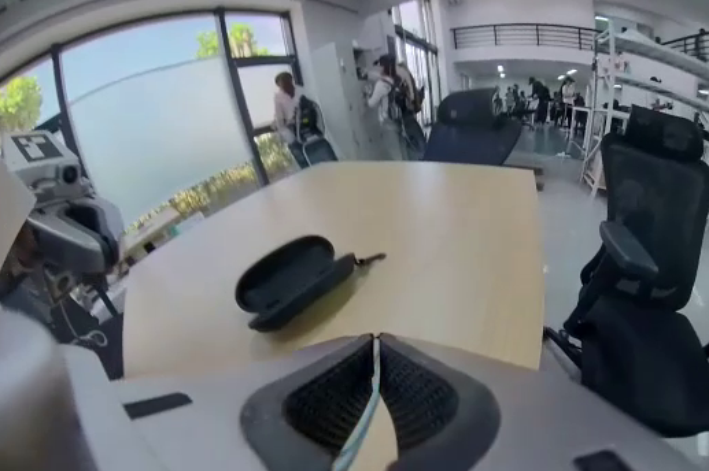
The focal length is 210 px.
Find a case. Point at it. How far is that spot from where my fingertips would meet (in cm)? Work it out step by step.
Where the fingertips would meet: pixel (365, 331), depth: about 10.7 cm
Case: pixel (296, 278), depth: about 30.0 cm
Ahead = object depth - fingertip depth = 30.0 - 10.7 = 19.3 cm
Right of the fingertips: about -11.7 cm
Down from the fingertips: about 1.4 cm
Distance = sqrt(ahead^2 + right^2 + down^2) = sqrt(19.3^2 + (-11.7)^2 + 1.4^2) = 22.6 cm
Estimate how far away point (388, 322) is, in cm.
23.4
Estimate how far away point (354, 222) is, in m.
0.452
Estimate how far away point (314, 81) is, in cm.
217.3
